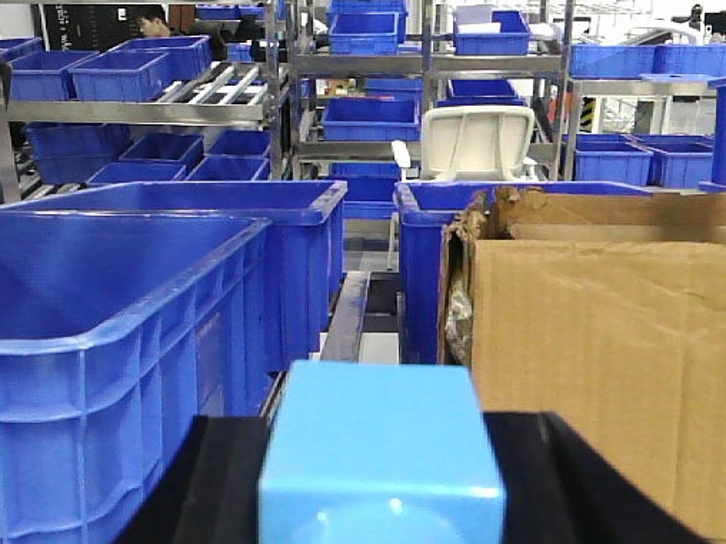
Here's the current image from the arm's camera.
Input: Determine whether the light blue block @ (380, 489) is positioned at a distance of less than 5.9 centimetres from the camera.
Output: nope
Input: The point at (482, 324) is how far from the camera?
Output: About 37.3 centimetres.
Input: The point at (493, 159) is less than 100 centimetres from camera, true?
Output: nope
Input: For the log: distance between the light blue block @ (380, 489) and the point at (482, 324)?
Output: roughly 29.5 centimetres
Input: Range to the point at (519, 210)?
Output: 66.7 centimetres or so.
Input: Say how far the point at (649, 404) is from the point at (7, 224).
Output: About 57.7 centimetres.
